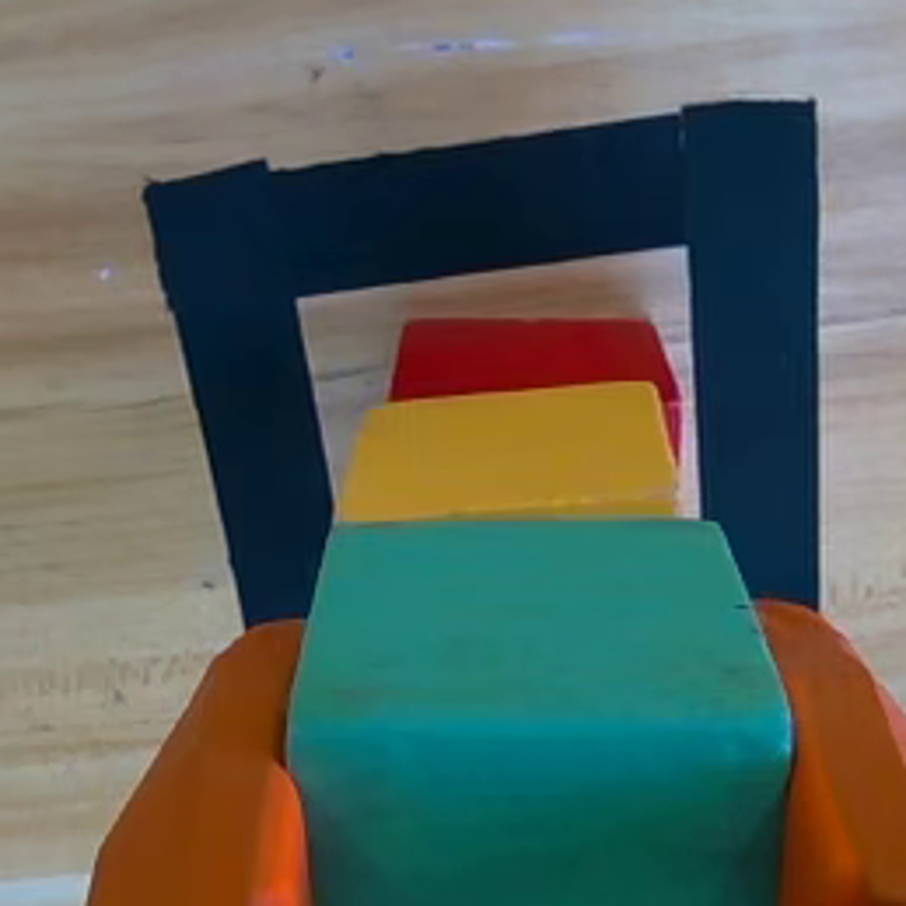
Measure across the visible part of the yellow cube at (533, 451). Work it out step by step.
True span ≈ 3.7 cm
Endpoints: (353, 456), (668, 448)
Span in pixels = √((668 - 353)² + (456 - 448)²) = 315 px
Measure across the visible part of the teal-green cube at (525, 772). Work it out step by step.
True span ≈ 3.9 cm
Endpoints: (295, 776), (788, 768)
Span in pixels = √((788 - 295)² + (776 - 768)²) = 493 px
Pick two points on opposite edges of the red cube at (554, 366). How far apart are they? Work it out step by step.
True span ≈ 4.4 cm
Endpoints: (403, 338), (678, 389)
Span in pixels = √((678 - 403)² + (389 - 338)²) = 280 px
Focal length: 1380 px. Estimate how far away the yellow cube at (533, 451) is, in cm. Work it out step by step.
Distance from the camera = focal length × true span / span in pixels = 1380 × 3.7 / 315 = 16.2 cm
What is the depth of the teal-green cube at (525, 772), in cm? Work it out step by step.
Distance from the camera = focal length × true span / span in pixels = 1380 × 3.9 / 493 = 10.9 cm
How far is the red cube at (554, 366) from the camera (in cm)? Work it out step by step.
Distance from the camera = focal length × true span / span in pixels = 1380 × 4.4 / 280 = 21.7 cm
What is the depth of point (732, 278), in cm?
21.6
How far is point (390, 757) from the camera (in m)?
0.107
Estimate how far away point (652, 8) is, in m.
0.199
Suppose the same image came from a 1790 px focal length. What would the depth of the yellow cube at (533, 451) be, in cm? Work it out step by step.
Distance from the camera = focal length × true span / span in pixels = 1790 × 3.7 / 315 = 21.0 cm
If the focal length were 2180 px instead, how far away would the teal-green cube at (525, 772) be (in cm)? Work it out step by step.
Distance from the camera = focal length × true span / span in pixels = 2180 × 3.9 / 493 = 17.2 cm
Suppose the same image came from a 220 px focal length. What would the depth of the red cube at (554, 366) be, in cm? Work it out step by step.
Distance from the camera = focal length × true span / span in pixels = 220 × 4.4 / 280 = 3.5 cm
